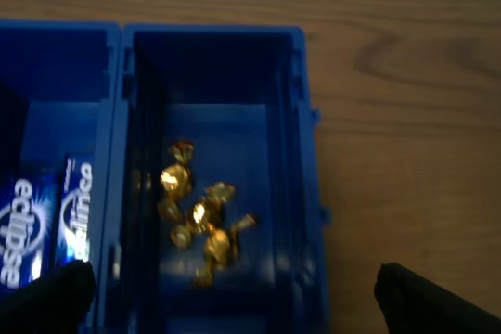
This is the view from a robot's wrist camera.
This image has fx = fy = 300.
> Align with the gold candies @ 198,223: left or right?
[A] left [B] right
[A] left
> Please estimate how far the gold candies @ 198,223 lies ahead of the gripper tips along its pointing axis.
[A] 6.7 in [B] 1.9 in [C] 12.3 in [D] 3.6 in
[D] 3.6 in
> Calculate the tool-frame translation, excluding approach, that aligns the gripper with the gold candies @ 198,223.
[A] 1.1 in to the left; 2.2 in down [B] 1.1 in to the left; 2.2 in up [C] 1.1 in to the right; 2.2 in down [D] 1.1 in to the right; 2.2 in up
[A] 1.1 in to the left; 2.2 in down
